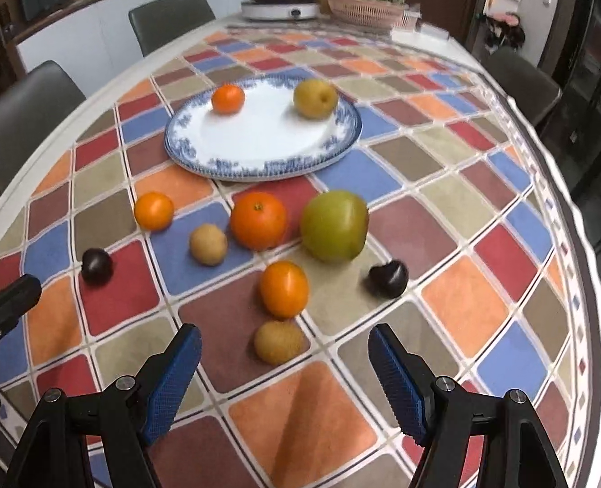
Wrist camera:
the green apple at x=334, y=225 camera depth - 169mm.
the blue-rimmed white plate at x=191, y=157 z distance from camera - 242mm.
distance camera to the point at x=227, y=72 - 385mm.
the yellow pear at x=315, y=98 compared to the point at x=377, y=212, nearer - The point at x=377, y=212.
